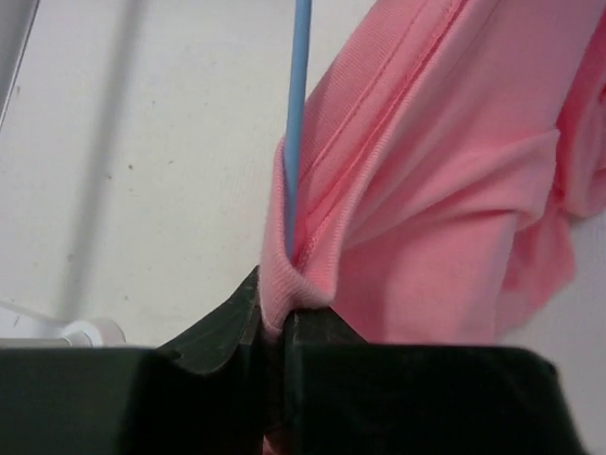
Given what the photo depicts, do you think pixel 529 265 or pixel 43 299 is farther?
pixel 43 299

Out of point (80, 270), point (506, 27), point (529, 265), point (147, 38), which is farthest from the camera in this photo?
point (147, 38)

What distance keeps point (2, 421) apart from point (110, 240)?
40.5 centimetres

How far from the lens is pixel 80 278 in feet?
1.321

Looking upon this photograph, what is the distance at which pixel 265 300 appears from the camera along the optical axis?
105 mm

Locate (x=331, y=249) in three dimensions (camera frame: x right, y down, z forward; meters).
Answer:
(0.007, 0.005, 0.107)

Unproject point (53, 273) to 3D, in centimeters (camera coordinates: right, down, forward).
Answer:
(-24.9, 4.6, 41.5)

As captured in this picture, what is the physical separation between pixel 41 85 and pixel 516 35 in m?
0.515

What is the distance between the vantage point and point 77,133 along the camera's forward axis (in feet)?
1.466

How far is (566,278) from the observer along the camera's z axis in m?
0.278

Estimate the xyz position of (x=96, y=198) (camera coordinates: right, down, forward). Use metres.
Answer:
(-0.207, -0.029, 0.419)

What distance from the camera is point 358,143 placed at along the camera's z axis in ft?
0.383

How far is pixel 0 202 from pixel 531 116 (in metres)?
0.521

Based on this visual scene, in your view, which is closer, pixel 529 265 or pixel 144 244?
pixel 529 265

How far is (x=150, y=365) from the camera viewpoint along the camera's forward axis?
34 millimetres

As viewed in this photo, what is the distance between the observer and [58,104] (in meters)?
0.466

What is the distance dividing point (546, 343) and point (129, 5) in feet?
1.679

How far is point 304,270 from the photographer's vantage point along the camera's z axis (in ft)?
0.351

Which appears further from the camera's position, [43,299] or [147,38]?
[147,38]

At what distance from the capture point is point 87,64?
18.30 inches

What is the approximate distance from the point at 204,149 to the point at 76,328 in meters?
0.193

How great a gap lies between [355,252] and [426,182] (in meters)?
0.032

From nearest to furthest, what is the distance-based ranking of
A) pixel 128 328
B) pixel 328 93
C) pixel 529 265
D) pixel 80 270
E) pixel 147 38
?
pixel 328 93 → pixel 529 265 → pixel 128 328 → pixel 80 270 → pixel 147 38
